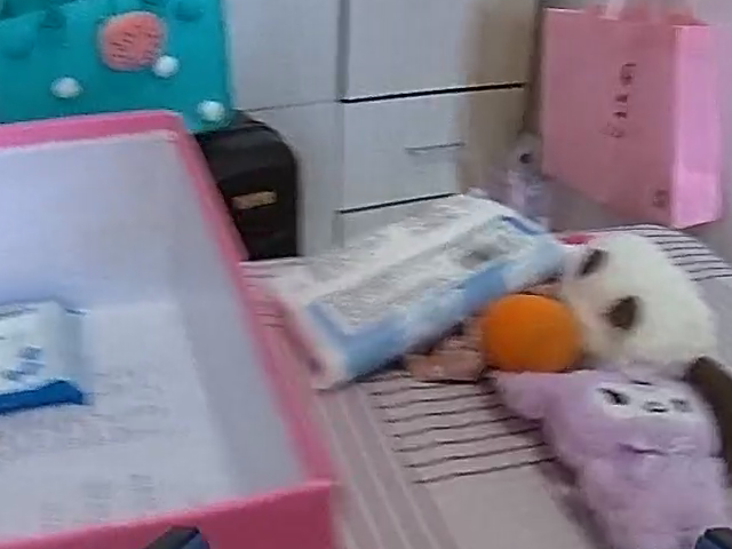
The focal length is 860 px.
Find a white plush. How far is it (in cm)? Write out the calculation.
Pixel: (620, 267)
Endpoints: (591, 243), (677, 376)
Size in the image = √((677 − 591)² + (376 − 243)²) = 158 px
Physical size ≈ 7.7 cm
Depth = focal length × physical size ÷ size in the image = 860 × 7.7 ÷ 158 = 41.9 cm
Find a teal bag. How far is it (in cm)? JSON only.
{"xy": [125, 30], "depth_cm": 87.0}
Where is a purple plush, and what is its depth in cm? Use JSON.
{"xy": [639, 443], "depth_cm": 33.7}
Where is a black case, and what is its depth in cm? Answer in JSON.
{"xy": [252, 164], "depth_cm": 102.7}
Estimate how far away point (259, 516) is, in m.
0.182
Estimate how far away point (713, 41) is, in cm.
100.5
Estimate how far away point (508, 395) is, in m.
0.384
